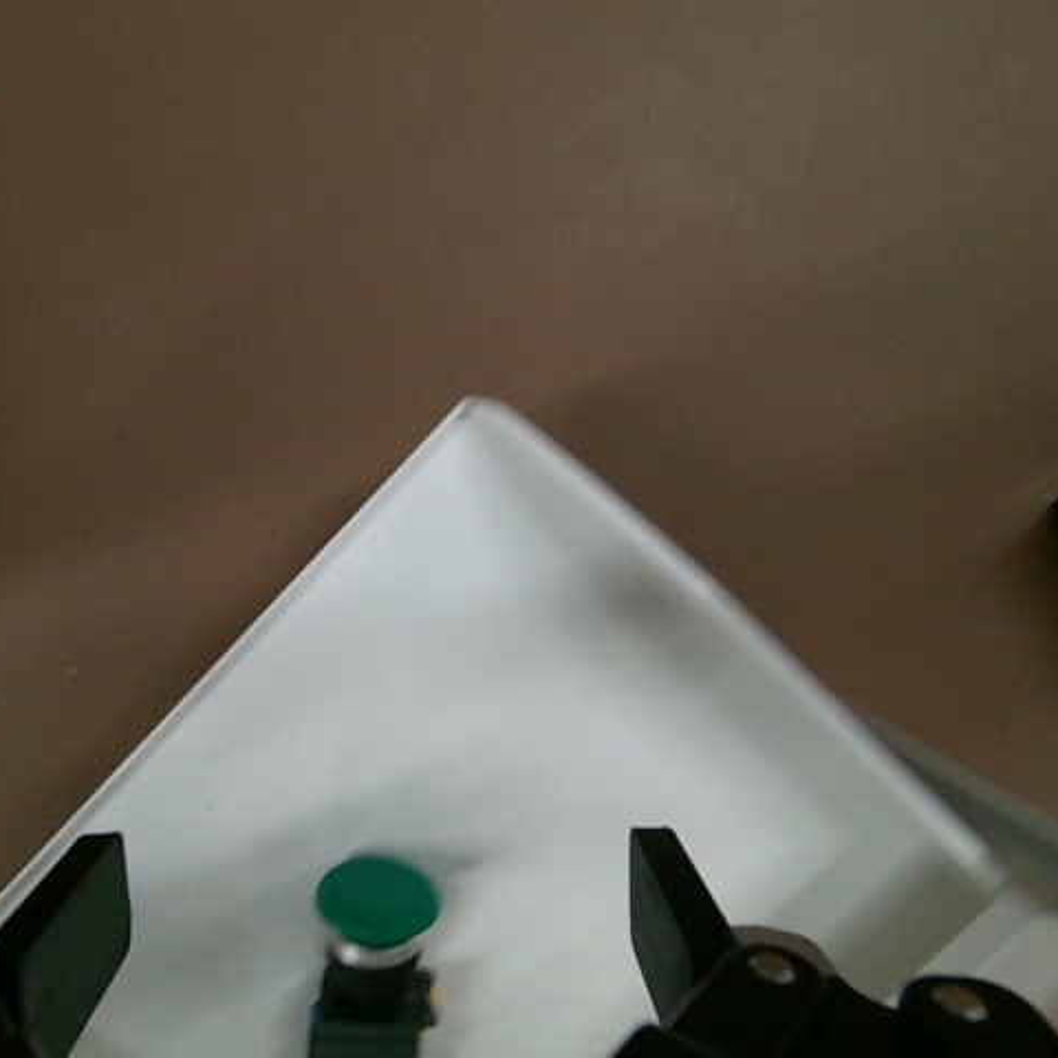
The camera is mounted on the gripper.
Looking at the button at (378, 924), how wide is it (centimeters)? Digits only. 4.3
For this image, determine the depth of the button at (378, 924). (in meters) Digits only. 0.295
